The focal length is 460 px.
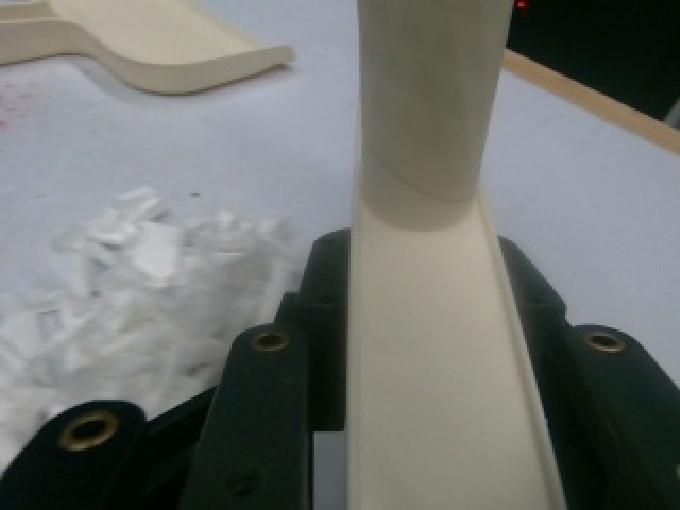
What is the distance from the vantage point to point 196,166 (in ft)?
0.737

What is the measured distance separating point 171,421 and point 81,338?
0.104 m

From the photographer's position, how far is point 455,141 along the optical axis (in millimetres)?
84

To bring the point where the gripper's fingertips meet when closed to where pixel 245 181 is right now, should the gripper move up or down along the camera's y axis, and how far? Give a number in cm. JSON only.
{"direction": "up", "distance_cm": 4.1}

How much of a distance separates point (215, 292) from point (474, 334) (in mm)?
120

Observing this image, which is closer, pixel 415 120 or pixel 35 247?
pixel 415 120

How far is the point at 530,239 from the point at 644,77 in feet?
4.956

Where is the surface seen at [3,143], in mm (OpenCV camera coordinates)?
(-151, -50, 218)

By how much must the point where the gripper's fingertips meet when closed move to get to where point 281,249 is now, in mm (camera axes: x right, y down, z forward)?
(-41, -9, 84)

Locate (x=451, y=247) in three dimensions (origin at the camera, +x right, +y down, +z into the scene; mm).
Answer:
(22, -1, 88)

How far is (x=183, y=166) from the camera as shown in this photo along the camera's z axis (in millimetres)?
223

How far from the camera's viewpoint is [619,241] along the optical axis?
23.0cm

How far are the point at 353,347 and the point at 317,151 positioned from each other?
0.185 meters

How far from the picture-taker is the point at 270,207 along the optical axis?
0.697 ft

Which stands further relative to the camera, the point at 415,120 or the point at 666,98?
the point at 666,98

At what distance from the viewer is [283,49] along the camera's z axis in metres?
0.289

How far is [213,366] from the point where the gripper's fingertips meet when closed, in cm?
7.7

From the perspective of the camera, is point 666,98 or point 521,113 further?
point 666,98

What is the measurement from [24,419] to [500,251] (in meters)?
0.138

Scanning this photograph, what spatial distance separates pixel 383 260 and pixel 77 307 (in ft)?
0.411

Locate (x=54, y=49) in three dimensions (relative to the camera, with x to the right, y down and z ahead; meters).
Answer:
(-0.160, -0.116, 0.271)

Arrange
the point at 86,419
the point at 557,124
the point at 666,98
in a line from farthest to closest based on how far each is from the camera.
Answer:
the point at 666,98 → the point at 557,124 → the point at 86,419

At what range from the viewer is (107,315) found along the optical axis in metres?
0.162

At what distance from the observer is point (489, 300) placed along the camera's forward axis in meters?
0.080

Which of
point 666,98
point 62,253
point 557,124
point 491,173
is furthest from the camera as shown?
point 666,98

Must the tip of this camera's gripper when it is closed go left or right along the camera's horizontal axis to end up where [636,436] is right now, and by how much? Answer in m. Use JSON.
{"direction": "right", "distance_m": 0.018}

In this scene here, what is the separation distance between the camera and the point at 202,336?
0.161 meters
